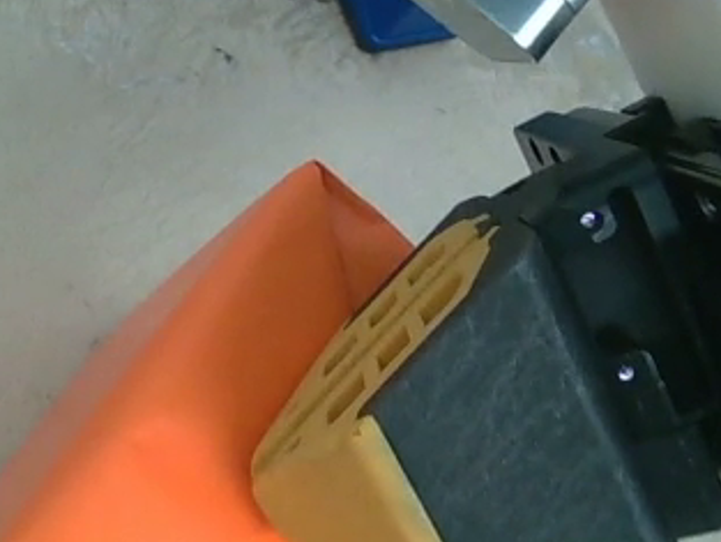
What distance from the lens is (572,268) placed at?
0.469 feet

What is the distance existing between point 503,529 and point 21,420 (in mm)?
207

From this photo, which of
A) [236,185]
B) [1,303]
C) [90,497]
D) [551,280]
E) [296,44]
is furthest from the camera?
[296,44]

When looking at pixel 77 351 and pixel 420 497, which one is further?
pixel 77 351

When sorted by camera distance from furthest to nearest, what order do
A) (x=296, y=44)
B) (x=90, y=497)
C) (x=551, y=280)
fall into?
(x=296, y=44) → (x=90, y=497) → (x=551, y=280)

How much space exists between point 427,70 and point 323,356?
0.284m

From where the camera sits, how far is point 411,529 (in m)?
0.143

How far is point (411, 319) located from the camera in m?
0.154

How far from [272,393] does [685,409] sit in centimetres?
7.6

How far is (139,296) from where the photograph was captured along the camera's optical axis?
33.2 centimetres

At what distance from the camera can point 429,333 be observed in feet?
0.463

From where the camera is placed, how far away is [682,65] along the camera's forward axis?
0.150m

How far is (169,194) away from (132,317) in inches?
3.33

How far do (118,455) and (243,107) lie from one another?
24.2 centimetres

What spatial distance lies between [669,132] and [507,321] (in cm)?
4.9

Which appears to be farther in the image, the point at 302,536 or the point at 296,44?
the point at 296,44

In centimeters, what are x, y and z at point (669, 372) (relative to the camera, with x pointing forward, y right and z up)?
(14.9, 5.0, -1.6)

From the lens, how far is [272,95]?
0.390m

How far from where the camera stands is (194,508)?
0.165 meters

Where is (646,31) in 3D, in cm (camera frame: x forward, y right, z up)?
(15.3, 4.7, 3.9)

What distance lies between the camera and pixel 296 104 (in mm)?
395

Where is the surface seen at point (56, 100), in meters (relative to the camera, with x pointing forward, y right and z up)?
(0.340, -0.118, 0.066)

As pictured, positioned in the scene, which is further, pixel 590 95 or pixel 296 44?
pixel 590 95
